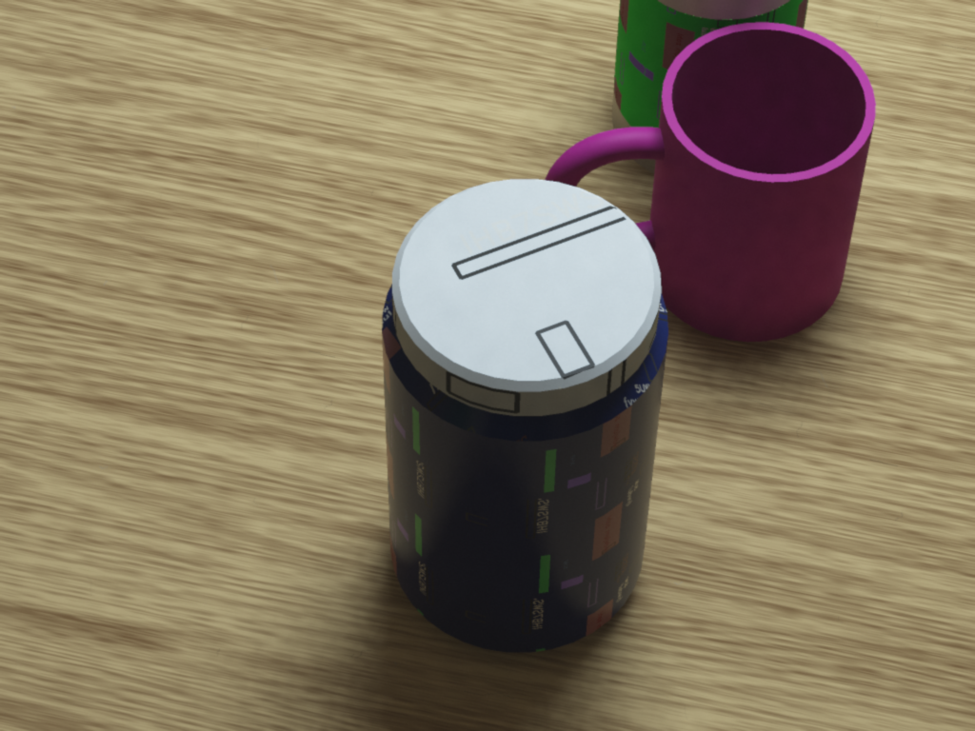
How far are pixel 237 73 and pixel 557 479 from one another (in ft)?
0.901

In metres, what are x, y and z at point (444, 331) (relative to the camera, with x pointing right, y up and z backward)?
(-0.011, 0.009, -0.661)

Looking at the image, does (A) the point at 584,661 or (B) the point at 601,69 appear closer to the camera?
(A) the point at 584,661

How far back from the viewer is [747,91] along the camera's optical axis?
82.5 centimetres

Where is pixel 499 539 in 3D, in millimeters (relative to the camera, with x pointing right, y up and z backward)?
(3, -48, -705)

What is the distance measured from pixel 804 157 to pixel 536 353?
0.216 metres

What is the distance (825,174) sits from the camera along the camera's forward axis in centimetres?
76.8

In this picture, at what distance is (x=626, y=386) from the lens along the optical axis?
2.203 feet

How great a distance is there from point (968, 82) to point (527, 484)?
299mm

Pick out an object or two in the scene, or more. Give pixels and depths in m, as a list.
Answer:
- mug [734,220]: 0.782 m

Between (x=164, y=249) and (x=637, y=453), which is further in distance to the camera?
(x=164, y=249)

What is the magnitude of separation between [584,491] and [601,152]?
0.456 ft

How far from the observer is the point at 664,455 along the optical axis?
803mm

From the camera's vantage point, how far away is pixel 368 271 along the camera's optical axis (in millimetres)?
845

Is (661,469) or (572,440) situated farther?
(661,469)

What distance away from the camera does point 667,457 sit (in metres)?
0.803

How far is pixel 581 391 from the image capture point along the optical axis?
25.87 inches

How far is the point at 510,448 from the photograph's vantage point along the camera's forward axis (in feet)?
2.191
